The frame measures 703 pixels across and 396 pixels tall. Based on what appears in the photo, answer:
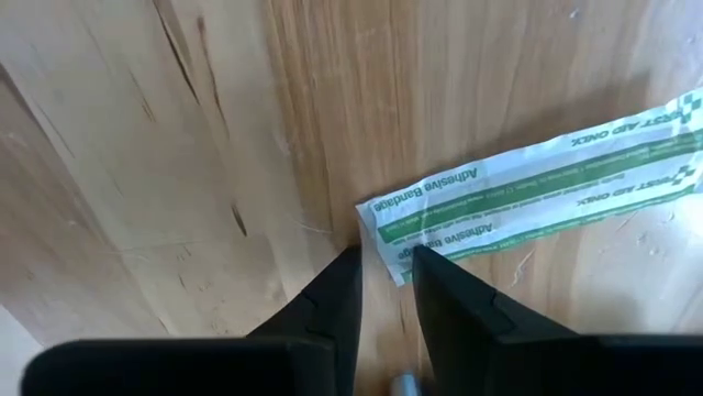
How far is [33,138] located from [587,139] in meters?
0.126

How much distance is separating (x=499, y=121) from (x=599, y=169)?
32mm

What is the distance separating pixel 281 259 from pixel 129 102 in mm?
52

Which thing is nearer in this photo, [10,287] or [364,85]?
[364,85]

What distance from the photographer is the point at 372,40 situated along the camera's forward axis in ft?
0.232

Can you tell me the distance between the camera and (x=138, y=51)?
0.068 meters

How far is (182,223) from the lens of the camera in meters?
0.092

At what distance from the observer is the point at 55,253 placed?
3.73 inches

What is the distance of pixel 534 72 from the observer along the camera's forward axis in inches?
3.02

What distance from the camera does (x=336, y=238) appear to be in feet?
0.322

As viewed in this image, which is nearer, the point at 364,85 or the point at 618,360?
the point at 618,360

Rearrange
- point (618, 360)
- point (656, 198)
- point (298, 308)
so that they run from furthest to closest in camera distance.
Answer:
1. point (656, 198)
2. point (298, 308)
3. point (618, 360)

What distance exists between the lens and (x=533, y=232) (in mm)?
101

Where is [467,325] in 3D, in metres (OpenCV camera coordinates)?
(0.020, 0.024, 0.066)

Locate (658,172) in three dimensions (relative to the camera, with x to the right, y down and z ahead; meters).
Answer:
(0.079, -0.007, 0.093)

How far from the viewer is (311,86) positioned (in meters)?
0.075

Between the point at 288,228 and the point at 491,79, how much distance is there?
61 millimetres
